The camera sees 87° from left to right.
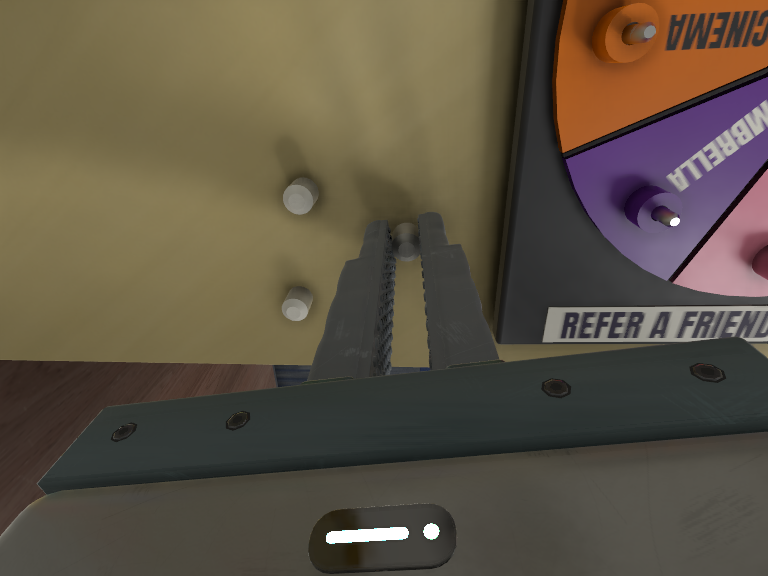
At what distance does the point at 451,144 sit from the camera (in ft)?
0.647

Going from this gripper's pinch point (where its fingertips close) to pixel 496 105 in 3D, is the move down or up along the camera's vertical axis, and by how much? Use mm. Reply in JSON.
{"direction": "up", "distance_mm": 60}

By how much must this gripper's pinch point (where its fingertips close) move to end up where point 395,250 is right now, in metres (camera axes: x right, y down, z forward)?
(-0.006, 0.007, -0.010)

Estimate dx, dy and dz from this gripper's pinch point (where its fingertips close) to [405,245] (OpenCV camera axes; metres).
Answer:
(-0.001, 0.005, -0.013)

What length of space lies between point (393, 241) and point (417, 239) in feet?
0.038

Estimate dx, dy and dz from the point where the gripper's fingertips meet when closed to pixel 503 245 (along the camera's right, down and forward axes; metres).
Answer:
(0.051, 0.003, 0.004)

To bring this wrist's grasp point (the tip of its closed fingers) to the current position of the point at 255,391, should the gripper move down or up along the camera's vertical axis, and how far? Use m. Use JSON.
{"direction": "down", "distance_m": 0.047}

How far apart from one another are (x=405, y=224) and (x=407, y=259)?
0.062 feet

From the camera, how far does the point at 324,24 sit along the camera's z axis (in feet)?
0.577

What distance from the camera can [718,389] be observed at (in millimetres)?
63

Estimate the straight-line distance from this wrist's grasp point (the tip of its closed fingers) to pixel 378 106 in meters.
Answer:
0.064

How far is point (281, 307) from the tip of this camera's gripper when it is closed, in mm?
93

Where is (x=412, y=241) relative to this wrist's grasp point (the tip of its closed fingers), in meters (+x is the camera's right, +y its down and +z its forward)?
(0.002, 0.003, -0.013)

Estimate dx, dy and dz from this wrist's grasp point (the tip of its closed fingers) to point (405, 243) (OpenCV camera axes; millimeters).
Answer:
(-1, 4, -13)

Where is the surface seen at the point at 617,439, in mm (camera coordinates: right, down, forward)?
(35, 23, 60)

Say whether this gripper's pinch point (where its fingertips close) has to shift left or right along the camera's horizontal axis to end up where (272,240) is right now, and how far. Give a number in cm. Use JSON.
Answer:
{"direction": "left", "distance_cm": 7.4}

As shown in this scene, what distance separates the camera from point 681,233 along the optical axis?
190 millimetres

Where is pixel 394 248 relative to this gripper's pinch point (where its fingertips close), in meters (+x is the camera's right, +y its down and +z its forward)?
(-0.006, 0.006, -0.010)

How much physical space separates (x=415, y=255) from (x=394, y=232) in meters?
0.017

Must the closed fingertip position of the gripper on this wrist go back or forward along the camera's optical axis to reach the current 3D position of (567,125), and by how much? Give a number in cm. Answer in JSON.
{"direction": "back", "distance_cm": 3.7}
